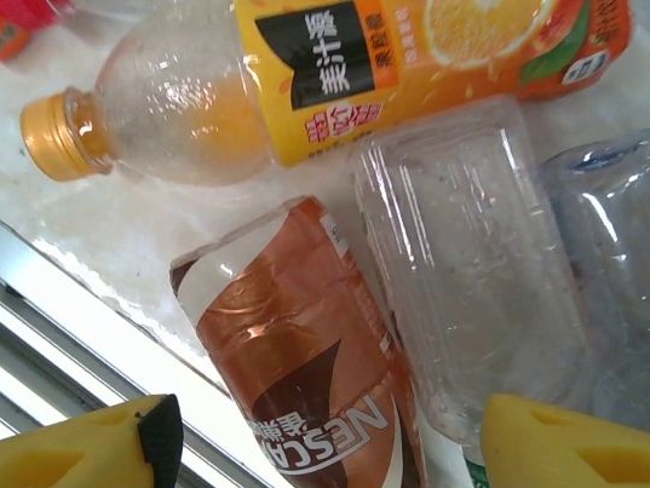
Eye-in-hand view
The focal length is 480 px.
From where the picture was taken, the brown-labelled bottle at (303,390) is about 14.0 cm away.
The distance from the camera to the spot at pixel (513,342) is 15.2 cm.
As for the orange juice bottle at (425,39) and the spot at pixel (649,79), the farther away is the spot at pixel (649,79).
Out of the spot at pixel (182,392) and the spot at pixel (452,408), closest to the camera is the spot at pixel (452,408).
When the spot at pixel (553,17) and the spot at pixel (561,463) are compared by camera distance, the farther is the spot at pixel (553,17).
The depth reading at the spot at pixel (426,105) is 16.0 cm.
